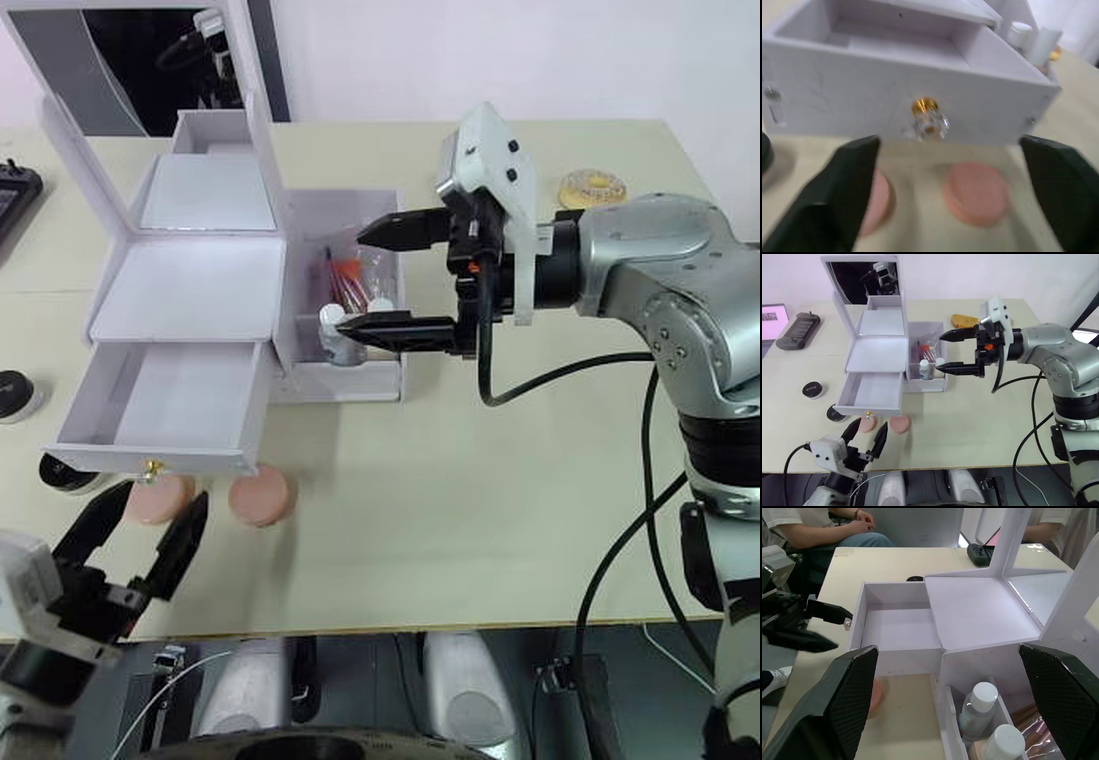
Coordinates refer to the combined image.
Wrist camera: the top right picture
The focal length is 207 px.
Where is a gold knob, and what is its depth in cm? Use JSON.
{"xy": [927, 115], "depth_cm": 9.8}
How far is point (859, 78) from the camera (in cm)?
9.6
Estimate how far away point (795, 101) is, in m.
0.10
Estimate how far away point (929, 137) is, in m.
0.10
